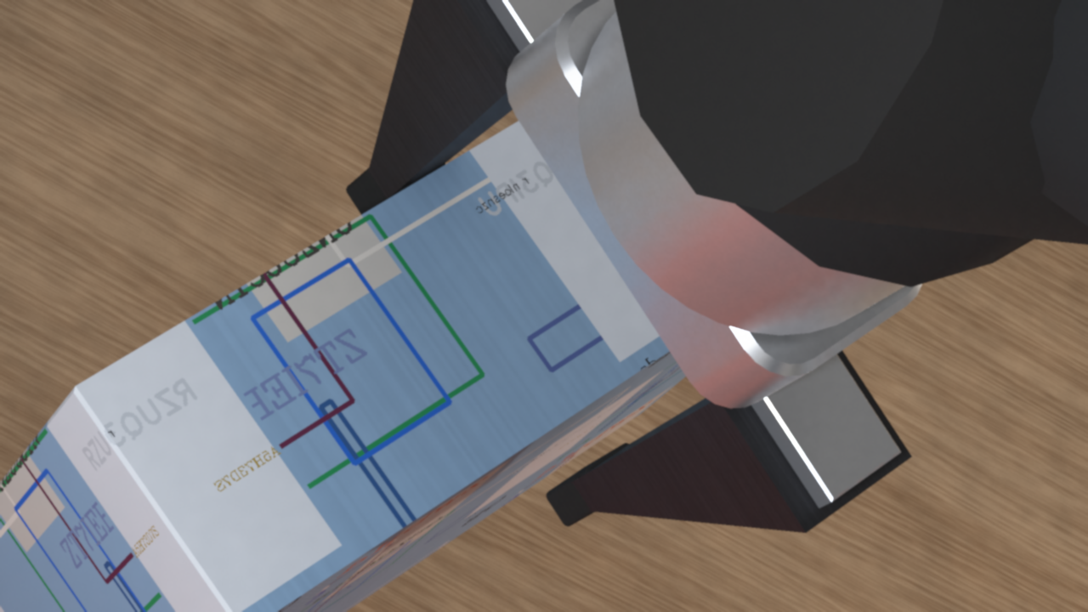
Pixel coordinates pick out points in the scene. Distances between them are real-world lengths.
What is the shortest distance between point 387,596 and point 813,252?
1600 mm

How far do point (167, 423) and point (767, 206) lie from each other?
210 mm

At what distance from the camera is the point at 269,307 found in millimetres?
743

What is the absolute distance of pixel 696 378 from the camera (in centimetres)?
68.7

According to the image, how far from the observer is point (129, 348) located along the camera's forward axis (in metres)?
2.214

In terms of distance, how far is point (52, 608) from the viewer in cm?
78.2

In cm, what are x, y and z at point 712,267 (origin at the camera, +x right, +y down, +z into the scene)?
(3.0, -0.7, 64.6)

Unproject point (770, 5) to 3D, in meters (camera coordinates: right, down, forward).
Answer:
(0.035, -0.046, 0.553)

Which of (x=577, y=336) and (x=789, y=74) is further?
(x=577, y=336)

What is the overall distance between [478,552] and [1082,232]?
169.6 cm

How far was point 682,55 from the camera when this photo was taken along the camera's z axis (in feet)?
1.889

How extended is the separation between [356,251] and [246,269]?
1539 mm

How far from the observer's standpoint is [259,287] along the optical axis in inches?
29.27

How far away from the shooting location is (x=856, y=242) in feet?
2.007

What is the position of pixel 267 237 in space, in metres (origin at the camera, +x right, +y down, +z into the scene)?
(-0.178, -0.044, 2.308)

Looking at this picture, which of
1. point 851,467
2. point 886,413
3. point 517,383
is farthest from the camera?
point 886,413

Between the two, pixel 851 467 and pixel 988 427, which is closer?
pixel 851 467

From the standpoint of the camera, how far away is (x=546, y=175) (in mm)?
780

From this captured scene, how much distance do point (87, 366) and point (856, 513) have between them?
1.790 feet

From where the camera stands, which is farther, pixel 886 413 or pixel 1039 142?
pixel 886 413

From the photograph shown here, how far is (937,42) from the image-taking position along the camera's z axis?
513 mm

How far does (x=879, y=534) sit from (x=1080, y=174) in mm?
1897

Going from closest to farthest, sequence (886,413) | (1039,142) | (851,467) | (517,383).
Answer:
(1039,142)
(851,467)
(517,383)
(886,413)
